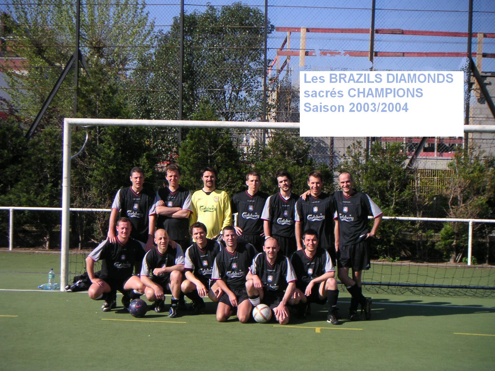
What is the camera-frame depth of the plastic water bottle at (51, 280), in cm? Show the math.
Edge pixels: (51, 268), (51, 290)
Actual span parallel to the image plane ≈ 32.3 cm
Span in the image = 290 - 268 = 22 px
Focal length ≈ 480 px
Distance = focal length * actual span / span in the image = 480 * 32.3 / 22 = 704.7 cm
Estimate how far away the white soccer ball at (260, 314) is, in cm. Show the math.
Edge pixels: (252, 313), (272, 313)
Actual span parallel to the image plane ≈ 21.9 cm
Span in the image = 272 - 252 = 20 px
Distance = focal length * actual span / span in the image = 480 * 21.9 / 20 = 525.6 cm
